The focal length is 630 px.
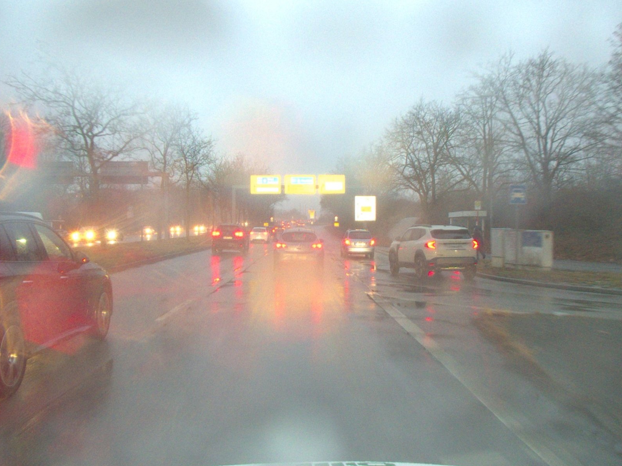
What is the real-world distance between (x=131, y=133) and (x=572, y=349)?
31422 mm

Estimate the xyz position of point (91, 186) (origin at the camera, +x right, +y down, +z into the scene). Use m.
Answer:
(-12.26, -2.47, 35.11)

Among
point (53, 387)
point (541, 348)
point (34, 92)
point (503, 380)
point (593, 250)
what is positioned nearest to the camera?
point (53, 387)

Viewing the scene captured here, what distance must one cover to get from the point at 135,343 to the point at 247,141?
213 feet

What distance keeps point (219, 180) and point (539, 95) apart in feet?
142

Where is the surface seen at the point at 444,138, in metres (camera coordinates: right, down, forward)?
(10.10, -6.82, 47.42)

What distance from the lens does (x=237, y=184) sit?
2851 inches

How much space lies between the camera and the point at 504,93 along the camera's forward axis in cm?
3582

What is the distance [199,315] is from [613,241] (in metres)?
20.4

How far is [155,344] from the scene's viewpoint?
27.4ft

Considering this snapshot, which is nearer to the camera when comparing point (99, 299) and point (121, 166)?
point (99, 299)

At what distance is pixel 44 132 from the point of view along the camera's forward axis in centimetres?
3129

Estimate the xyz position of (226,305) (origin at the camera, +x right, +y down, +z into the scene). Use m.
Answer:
(-9.68, 7.91, 72.18)

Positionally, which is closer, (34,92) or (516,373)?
(516,373)

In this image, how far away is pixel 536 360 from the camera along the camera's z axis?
7151mm

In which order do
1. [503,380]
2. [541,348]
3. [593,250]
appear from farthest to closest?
[593,250], [541,348], [503,380]

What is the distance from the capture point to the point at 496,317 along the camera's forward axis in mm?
10176

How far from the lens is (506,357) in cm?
770

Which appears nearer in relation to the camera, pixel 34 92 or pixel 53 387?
pixel 53 387

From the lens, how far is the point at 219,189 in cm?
7220

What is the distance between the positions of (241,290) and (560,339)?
6513 cm

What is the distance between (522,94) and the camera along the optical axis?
117 feet

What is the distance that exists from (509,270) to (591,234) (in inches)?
396
